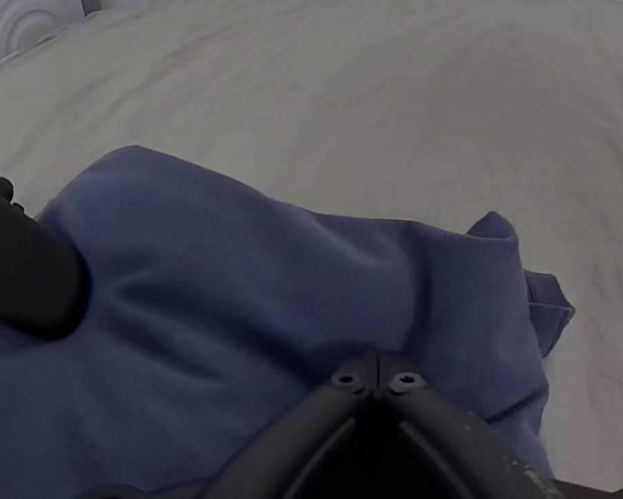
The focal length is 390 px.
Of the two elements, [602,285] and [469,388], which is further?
[602,285]

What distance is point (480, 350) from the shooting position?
10.5cm

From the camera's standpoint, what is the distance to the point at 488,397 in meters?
0.102

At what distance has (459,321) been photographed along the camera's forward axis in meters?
0.108

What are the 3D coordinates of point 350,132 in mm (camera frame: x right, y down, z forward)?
(24, -75, 241)

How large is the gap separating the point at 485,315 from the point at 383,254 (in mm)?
37

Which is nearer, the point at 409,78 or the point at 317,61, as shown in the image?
the point at 409,78

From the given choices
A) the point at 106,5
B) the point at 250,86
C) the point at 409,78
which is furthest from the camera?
the point at 106,5

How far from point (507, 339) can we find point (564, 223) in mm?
91

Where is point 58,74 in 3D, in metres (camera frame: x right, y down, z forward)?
(-0.418, -0.251, 0.501)

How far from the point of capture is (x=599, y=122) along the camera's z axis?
20.8 centimetres

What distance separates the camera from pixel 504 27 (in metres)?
0.373

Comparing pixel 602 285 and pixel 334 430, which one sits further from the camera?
pixel 602 285

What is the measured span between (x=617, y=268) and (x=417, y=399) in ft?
0.411

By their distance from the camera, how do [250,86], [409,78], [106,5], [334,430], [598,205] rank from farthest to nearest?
[106,5] → [250,86] → [409,78] → [598,205] → [334,430]

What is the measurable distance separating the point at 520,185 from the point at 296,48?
30.1cm

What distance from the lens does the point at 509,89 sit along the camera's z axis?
25.5cm

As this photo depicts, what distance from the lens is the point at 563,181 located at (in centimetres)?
17.7

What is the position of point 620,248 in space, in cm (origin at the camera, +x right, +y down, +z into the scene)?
(14.2, 0.5, 14.2)

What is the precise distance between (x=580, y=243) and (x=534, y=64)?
0.228m

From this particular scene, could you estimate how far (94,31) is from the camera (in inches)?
29.95

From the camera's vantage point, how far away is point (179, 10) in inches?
29.27

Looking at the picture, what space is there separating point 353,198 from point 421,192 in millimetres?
35
